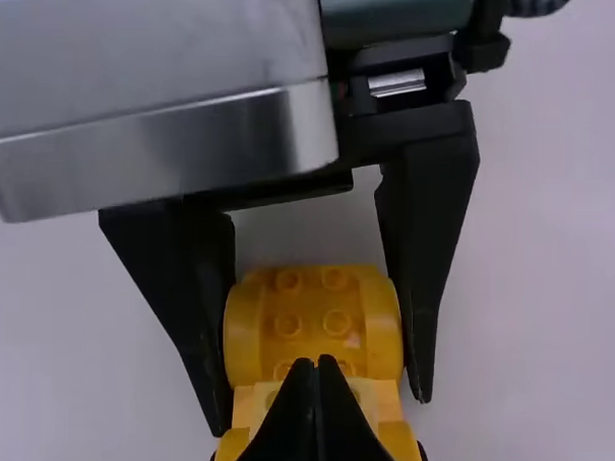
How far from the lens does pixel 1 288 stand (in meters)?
0.167

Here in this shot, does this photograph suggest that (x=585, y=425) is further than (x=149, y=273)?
Yes

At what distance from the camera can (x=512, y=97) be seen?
0.223 metres

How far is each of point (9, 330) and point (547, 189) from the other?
0.241 metres

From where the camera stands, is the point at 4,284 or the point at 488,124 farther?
the point at 488,124

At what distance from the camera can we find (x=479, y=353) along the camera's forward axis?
0.146 metres

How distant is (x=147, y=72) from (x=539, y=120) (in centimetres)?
22.5

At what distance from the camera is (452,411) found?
5.34 inches

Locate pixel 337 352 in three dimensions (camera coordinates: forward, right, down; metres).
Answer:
(0.119, 0.009, 0.037)

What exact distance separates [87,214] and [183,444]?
0.373 feet

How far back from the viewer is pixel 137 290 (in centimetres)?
16.5

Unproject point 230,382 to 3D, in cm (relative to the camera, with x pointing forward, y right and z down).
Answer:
(12.3, -2.4, 4.7)

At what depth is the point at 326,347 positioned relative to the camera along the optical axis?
0.120 meters

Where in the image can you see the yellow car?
(312, 325)

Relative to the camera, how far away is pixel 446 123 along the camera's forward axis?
0.092 m

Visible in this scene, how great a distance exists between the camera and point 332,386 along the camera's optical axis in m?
0.075

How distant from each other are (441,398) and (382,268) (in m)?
0.054

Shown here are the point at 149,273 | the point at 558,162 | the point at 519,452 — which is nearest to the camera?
the point at 149,273
